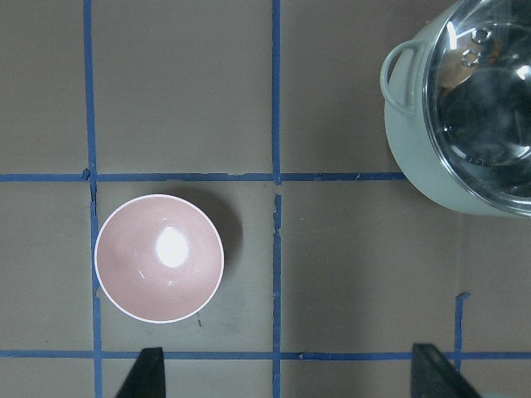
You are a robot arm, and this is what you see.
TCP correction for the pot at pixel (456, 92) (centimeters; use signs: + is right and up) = [21.9, 15.9]
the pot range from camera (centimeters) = 46.7
